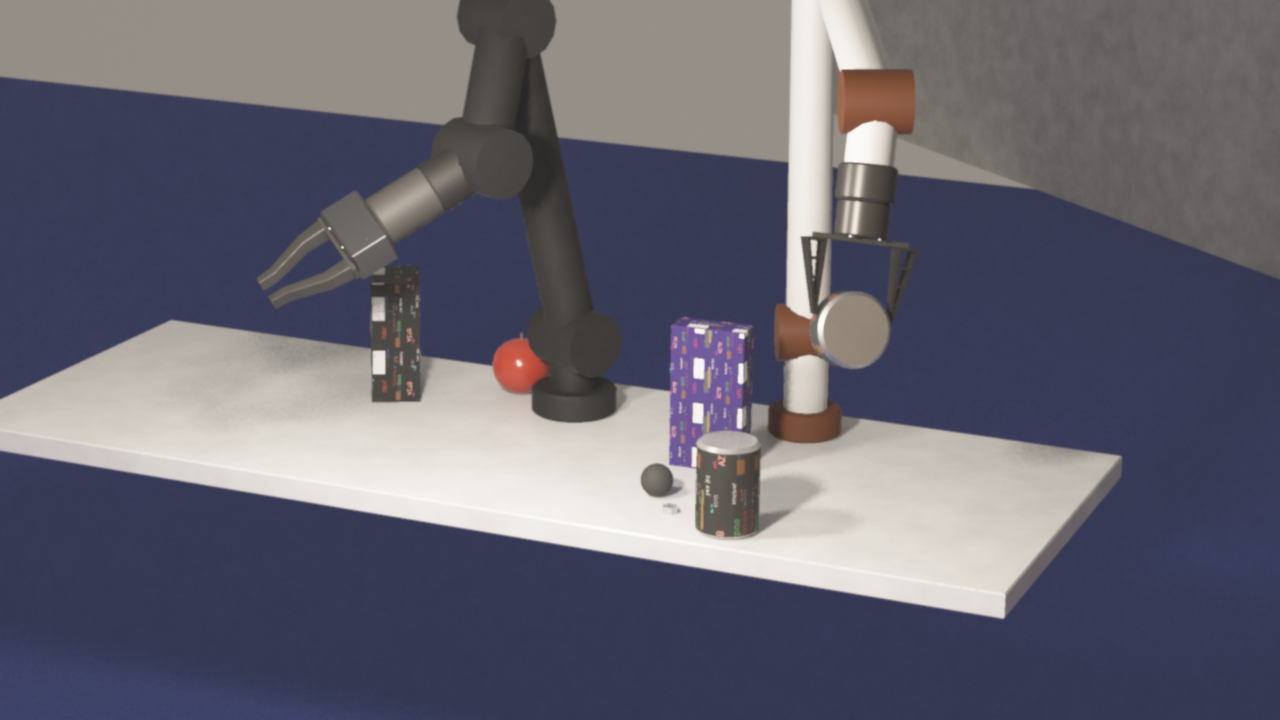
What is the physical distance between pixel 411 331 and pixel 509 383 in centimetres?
14.9

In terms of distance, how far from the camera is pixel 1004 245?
24.263ft

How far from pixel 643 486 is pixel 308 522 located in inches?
80.88

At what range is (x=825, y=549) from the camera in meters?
3.255

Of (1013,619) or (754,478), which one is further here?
(1013,619)

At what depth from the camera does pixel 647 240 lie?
24.257 feet

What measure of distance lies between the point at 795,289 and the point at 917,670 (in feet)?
4.313

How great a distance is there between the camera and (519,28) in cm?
347.0

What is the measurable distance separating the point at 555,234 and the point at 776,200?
4.261m

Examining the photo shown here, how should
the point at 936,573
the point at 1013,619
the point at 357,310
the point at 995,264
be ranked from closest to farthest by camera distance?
the point at 936,573
the point at 1013,619
the point at 357,310
the point at 995,264

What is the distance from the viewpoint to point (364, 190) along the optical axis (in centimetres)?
787.2

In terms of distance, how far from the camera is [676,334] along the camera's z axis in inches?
136.84

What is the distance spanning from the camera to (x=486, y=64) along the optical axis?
344.4 cm

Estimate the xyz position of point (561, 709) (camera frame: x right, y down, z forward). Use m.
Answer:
(-0.125, 0.557, 4.555)

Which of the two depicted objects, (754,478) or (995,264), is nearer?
(754,478)

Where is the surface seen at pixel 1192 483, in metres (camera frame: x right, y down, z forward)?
(1.089, 0.243, 5.637)

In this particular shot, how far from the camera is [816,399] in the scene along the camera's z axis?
361.7 cm
